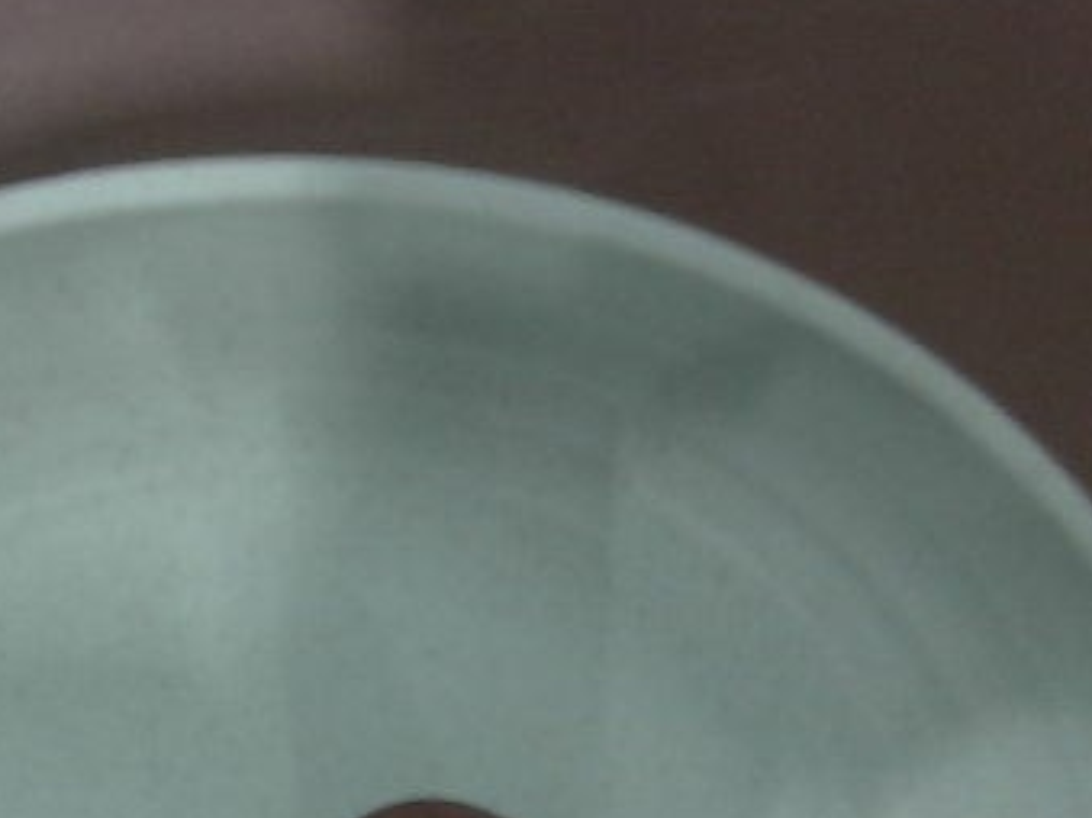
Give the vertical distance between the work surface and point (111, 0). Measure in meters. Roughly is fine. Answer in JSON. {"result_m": 0.00}
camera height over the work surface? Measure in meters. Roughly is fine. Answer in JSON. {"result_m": 0.15}
